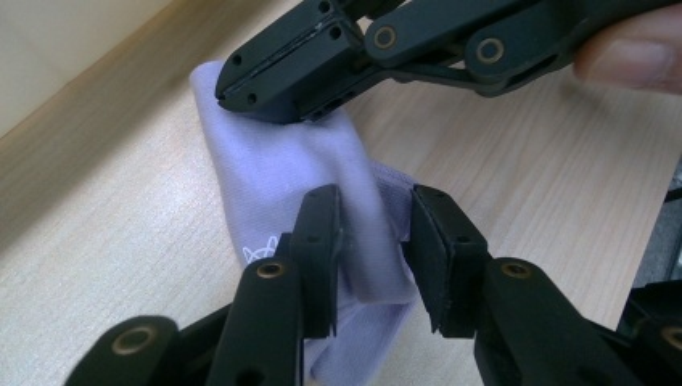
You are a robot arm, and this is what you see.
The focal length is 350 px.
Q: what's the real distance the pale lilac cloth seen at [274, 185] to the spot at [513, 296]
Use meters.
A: 0.059
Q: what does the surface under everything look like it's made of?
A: It looks like light wood or a wood-effect laminate.
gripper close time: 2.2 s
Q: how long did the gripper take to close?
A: The gripper took 2.2 s to close.
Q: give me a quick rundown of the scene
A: A folded lavender cloth is on a light wood-grain surface, with black gripper jaws on both sides of it. Another black jointed gripper reaches in from the top and touches the cloth near its upper end. Part of a person's finger or thumb shows at the upper right.
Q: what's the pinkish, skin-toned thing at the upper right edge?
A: It's part of a person's finger or thumb, with the nail showing.
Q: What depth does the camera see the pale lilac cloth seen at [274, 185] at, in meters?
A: 0.090
